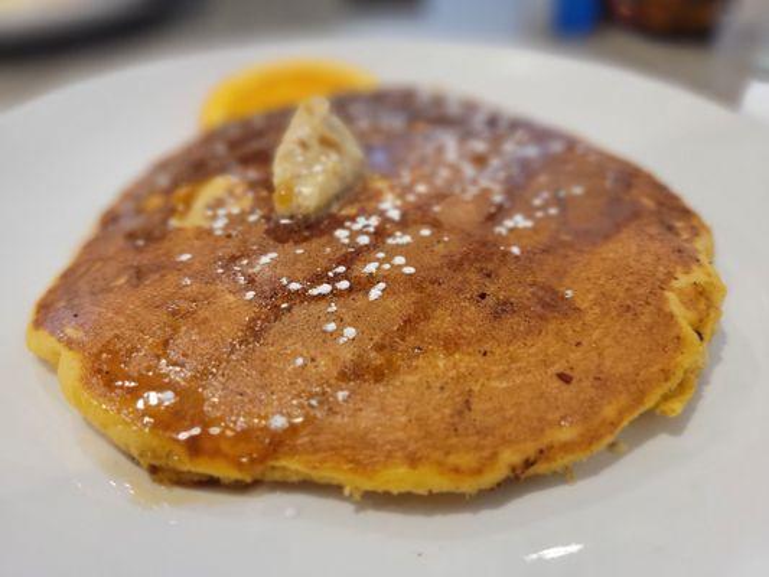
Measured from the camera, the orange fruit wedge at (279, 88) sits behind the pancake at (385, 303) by 13.6 cm.
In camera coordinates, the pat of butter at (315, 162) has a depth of 32.9 cm.
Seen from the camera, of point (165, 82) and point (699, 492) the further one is point (165, 82).
